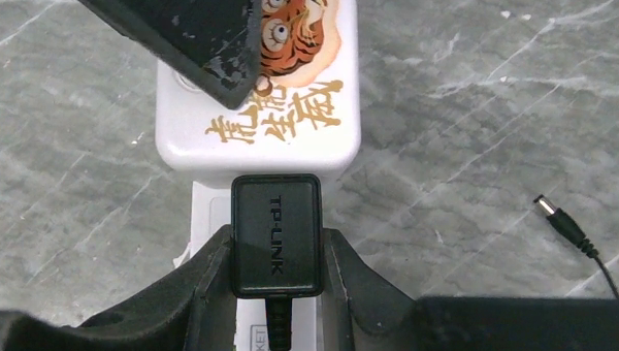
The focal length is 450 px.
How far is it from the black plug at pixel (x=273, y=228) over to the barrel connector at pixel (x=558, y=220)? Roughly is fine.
Around 6 inches.
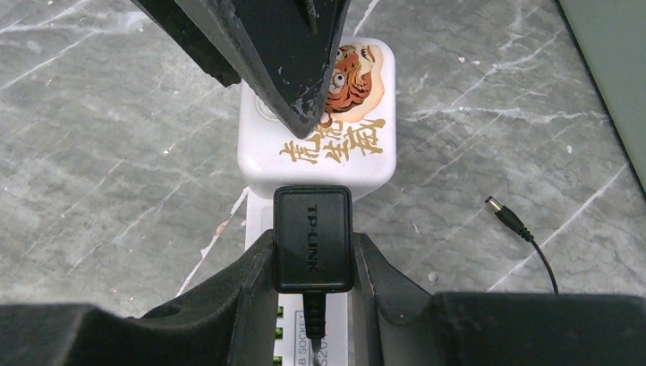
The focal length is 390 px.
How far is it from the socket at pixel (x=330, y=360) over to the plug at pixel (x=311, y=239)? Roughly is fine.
Around 3 inches.
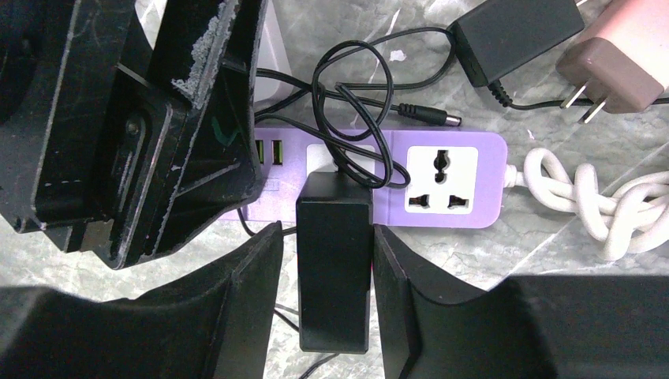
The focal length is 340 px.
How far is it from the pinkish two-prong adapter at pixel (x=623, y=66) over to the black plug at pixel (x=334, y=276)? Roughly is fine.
Around 6 inches.
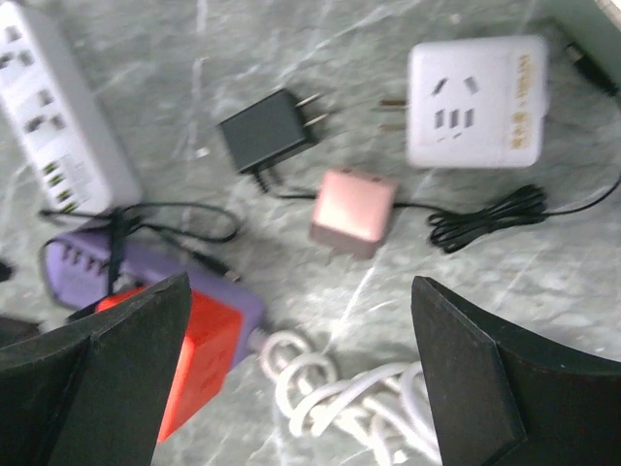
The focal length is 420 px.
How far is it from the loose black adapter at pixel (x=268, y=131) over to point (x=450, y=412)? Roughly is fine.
Around 7 inches.
